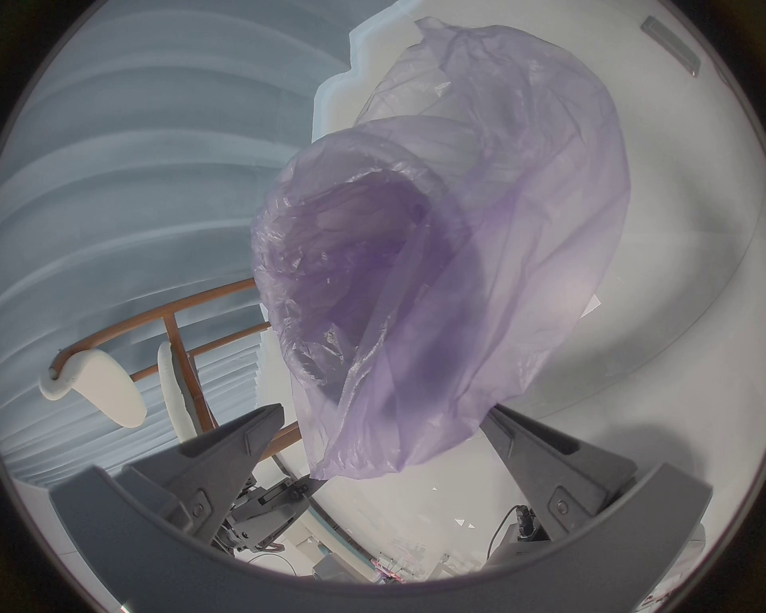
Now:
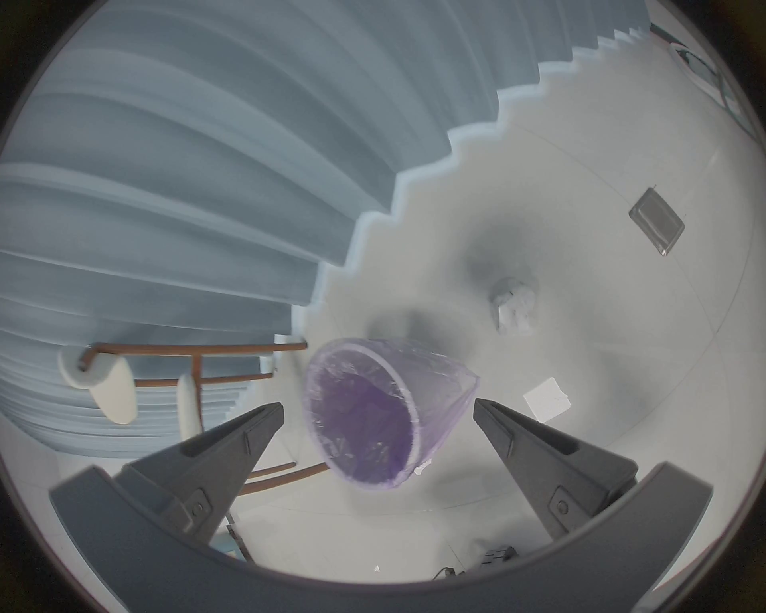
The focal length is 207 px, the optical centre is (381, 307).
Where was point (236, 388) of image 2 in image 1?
[249, 348]
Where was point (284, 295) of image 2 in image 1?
[245, 213]
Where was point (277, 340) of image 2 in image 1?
hidden
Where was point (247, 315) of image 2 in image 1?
[219, 255]
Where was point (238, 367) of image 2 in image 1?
[238, 324]
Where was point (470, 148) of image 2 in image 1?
out of view
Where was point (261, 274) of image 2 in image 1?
[214, 195]
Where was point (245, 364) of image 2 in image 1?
[245, 320]
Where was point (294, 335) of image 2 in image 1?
hidden
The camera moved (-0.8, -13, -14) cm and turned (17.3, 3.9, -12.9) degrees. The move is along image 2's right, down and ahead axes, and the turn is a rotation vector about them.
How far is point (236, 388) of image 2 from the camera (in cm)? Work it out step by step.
Match in image 1: (249, 348)
Lens distortion: too large to triangulate
Estimated depth ≈ 100.4 cm
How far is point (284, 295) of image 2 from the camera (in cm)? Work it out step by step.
Match in image 1: (245, 213)
Lens distortion: too large to triangulate
Estimated depth ≈ 62.1 cm
